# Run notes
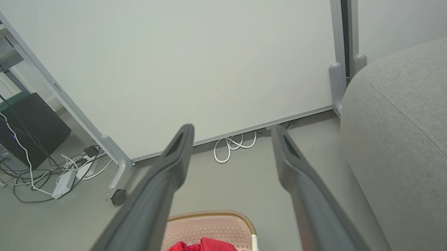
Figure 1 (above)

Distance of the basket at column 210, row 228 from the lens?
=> 48.9 cm
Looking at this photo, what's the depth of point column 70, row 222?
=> 88.6 cm
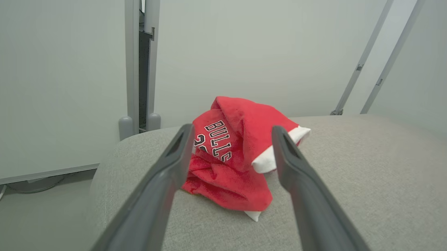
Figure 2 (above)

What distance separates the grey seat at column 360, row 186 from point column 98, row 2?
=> 63.3 cm
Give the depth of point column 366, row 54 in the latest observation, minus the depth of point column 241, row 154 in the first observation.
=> 18.9 cm
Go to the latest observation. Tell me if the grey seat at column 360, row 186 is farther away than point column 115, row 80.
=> Nope
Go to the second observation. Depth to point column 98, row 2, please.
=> 43.3 cm
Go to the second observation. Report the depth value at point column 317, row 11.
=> 70.4 cm
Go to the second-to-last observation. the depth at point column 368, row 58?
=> 60.5 cm
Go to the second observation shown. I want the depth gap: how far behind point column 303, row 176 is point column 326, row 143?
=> 32.9 cm
